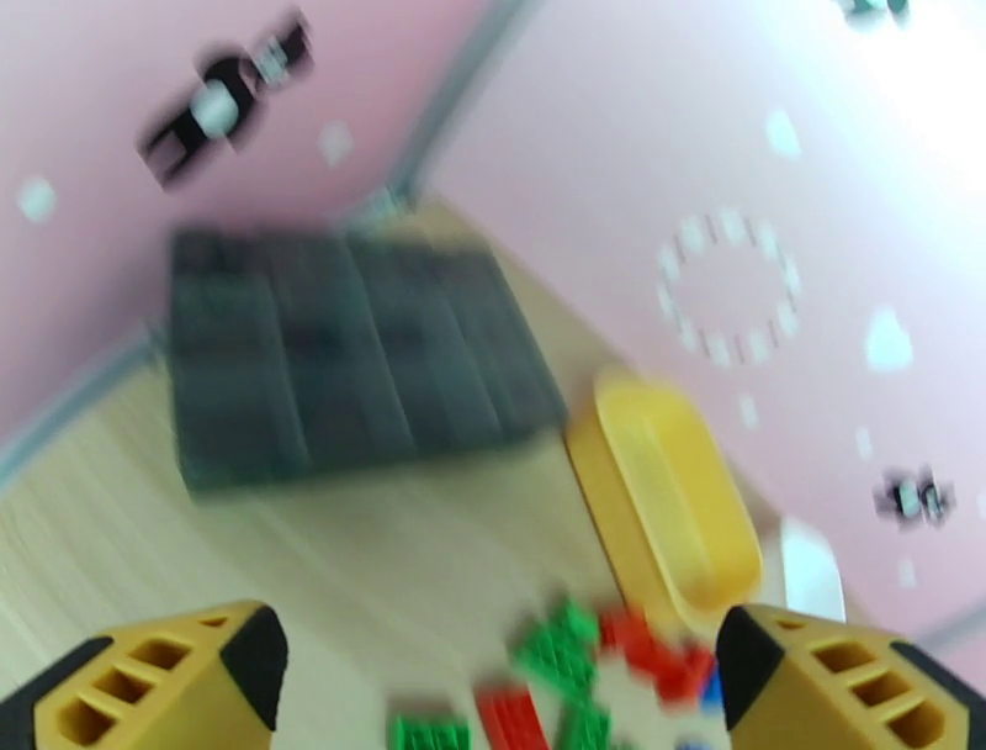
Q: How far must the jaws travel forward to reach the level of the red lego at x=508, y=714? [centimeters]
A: 9.8 cm
